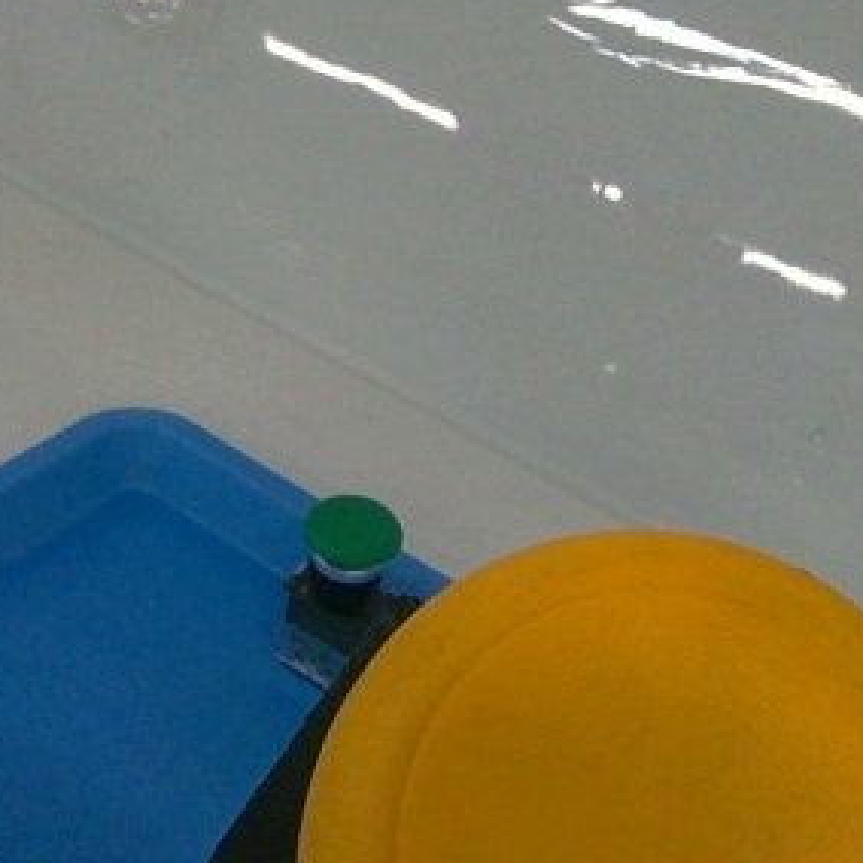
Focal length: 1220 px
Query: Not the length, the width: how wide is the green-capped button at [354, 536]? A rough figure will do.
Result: 36mm
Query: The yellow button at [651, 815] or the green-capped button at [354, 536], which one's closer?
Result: The yellow button
